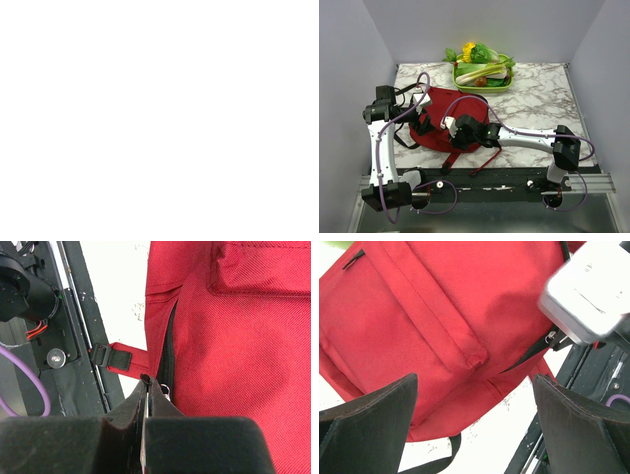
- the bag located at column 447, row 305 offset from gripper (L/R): Left 1.6 inches.
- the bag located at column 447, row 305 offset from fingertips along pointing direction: 5.1 inches.
